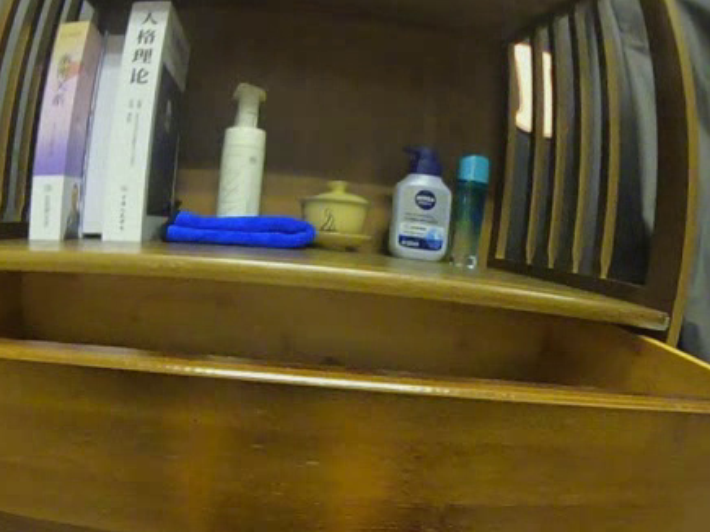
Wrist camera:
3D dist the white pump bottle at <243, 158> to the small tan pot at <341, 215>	0.12 meters.
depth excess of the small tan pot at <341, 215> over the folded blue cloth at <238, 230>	0.08 meters.
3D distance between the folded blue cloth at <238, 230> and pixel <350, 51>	0.34 meters.
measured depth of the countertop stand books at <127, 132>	0.41 meters.
